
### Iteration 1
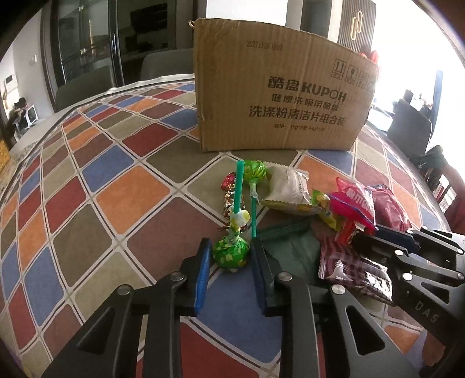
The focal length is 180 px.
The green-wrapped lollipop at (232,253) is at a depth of 10.7 cm.
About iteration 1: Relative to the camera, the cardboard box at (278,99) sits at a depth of 15.8 cm.

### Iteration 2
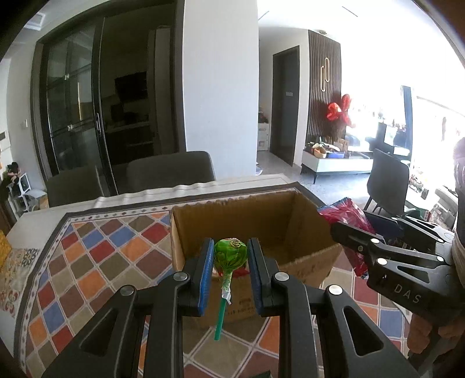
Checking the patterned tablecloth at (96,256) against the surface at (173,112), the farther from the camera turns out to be the surface at (173,112).
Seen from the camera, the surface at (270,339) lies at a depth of 21.6 cm.
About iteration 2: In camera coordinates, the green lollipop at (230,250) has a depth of 11.4 cm.
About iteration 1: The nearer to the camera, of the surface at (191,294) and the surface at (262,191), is the surface at (191,294).

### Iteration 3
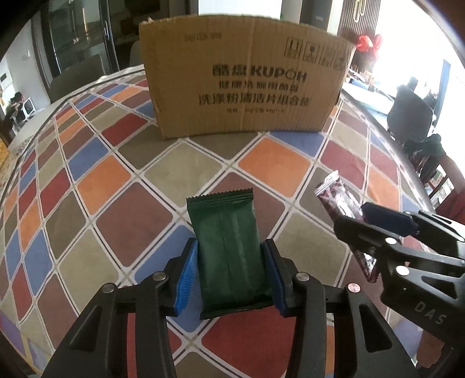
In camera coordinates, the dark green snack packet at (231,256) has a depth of 11.6 cm.
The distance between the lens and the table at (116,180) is 17.7 cm.
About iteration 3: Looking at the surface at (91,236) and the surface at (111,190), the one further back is the surface at (111,190).
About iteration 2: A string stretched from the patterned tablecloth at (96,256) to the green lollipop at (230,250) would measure 43.5 cm.
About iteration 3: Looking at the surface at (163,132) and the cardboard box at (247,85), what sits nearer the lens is the cardboard box at (247,85).
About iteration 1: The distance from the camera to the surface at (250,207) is 14.7 cm.
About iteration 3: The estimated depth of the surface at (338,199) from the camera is 12.2 cm.
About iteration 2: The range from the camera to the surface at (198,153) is 71.7 cm.
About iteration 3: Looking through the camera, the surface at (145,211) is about 15.8 cm away.
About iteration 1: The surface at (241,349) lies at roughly 8.4 cm from the camera.
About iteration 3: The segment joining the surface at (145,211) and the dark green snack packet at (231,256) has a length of 9.5 cm.
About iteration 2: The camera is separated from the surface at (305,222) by 30.9 cm.
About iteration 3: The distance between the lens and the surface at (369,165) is 20.8 cm.
